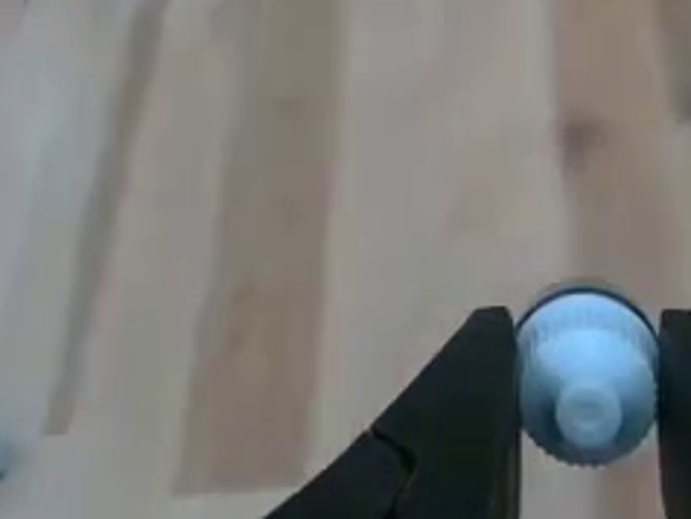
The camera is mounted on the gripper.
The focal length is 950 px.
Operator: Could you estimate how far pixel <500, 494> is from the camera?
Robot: I'd estimate 7.3 cm.
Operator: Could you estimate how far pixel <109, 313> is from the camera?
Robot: I'd estimate 37.0 cm.
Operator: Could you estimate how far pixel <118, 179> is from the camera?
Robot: I'd estimate 40.6 cm.
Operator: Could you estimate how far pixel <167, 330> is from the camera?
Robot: I'd estimate 35.6 cm.
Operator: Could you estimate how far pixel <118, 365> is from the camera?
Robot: I'd estimate 35.7 cm.
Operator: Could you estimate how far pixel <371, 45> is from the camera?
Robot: I'd estimate 39.7 cm.
